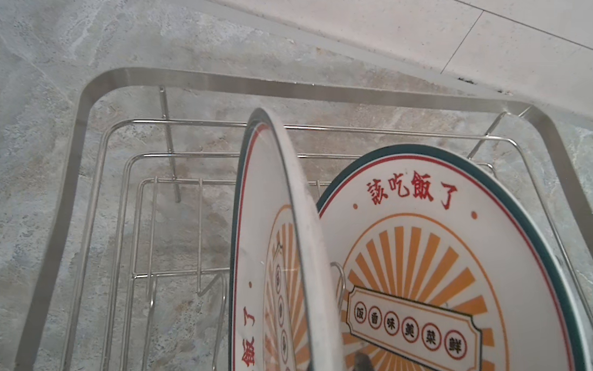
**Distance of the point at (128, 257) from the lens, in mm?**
271

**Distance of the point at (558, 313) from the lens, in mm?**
119

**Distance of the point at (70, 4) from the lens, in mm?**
352

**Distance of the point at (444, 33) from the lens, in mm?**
401

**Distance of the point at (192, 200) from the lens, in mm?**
296

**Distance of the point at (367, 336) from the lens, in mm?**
196

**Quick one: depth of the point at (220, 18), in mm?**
383

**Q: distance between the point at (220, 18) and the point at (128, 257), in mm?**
241

